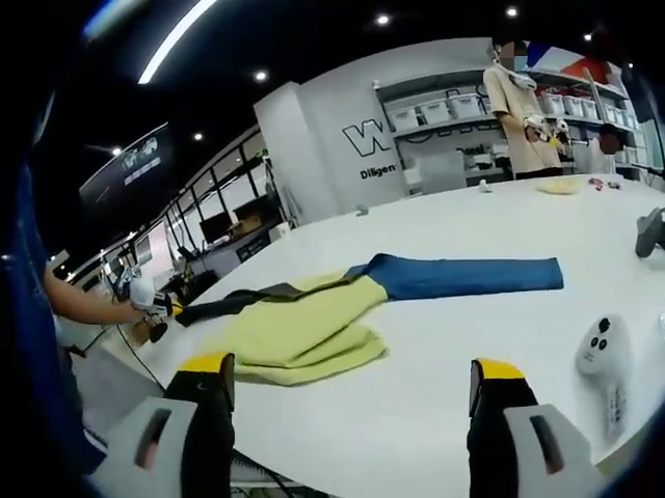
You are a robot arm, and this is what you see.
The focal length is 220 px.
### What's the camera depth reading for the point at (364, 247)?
roughly 2.1 feet

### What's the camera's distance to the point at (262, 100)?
roughly 7.8 feet

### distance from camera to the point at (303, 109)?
roughly 7.8 feet

